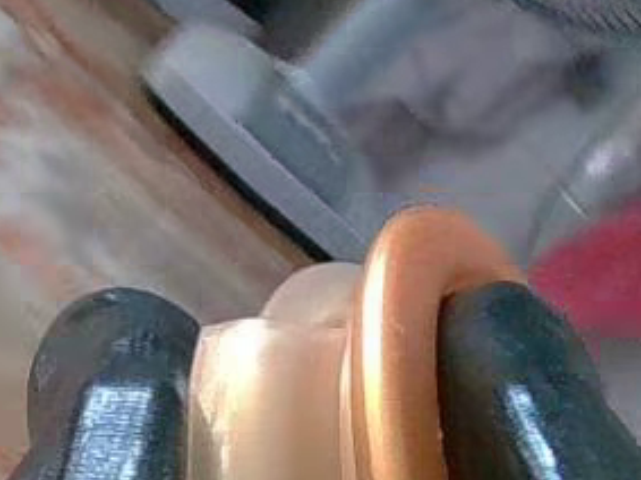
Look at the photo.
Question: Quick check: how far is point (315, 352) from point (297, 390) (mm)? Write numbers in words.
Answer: five millimetres

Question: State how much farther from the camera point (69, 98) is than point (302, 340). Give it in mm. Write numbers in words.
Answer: three hundred seventy-six millimetres

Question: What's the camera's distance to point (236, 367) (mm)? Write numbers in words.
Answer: eighty-seven millimetres

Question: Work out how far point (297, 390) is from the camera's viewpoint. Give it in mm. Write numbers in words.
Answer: eighty-four millimetres

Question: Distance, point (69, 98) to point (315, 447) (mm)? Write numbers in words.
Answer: four hundred sixteen millimetres

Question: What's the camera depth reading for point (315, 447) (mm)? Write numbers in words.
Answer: seventy-nine millimetres

